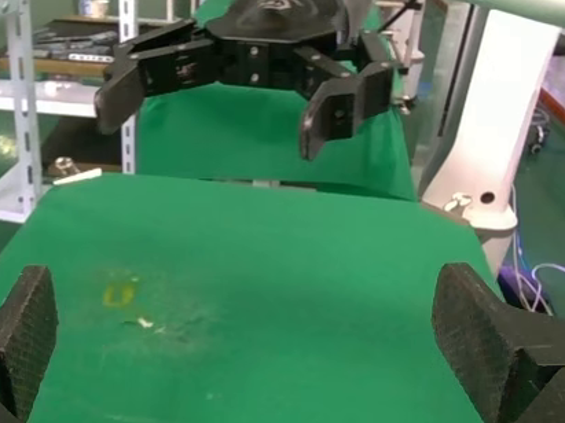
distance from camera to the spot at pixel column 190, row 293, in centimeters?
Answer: Close to 65.2 centimeters.
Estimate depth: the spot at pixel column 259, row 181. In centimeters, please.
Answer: Estimated at 141.0 centimeters.
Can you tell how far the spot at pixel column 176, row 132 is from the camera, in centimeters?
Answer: Roughly 133.4 centimeters.
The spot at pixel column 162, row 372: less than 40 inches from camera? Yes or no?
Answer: Yes
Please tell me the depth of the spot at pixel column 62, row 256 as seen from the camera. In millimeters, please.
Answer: Estimated at 677 millimeters.
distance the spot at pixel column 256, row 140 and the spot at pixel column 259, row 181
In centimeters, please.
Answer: 10.0 centimeters
